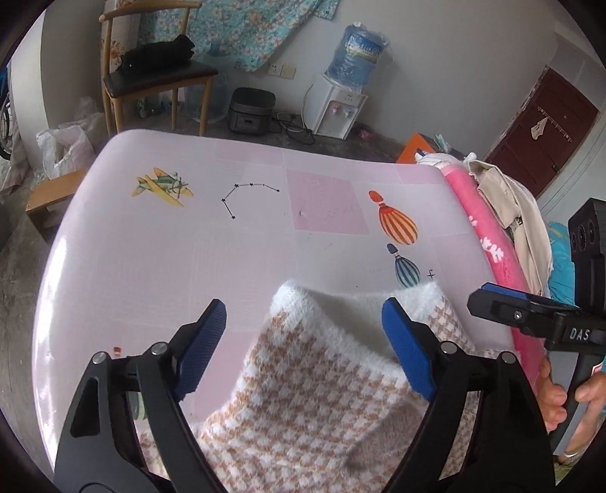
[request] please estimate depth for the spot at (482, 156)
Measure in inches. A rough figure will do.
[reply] The spot at (482, 156) has a depth from the camera of 79 inches.
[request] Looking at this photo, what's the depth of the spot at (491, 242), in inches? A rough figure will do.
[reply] The camera sees the spot at (491, 242) at a depth of 12 inches.
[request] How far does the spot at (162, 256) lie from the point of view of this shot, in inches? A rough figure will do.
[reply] Seen from the camera, the spot at (162, 256) lies at a depth of 7 inches.
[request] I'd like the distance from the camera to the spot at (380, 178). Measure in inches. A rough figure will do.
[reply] In camera coordinates, the spot at (380, 178) has a depth of 13 inches.
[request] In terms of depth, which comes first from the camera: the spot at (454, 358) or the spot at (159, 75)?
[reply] Checking the spot at (454, 358) against the spot at (159, 75), the one with less depth is the spot at (454, 358).
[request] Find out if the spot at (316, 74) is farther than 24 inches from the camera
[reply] yes
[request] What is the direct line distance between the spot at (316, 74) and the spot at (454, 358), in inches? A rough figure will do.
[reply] The direct distance between the spot at (316, 74) and the spot at (454, 358) works out to 62 inches.
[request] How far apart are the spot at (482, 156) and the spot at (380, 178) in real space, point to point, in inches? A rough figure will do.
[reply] The distance from the spot at (482, 156) to the spot at (380, 178) is 108 inches.
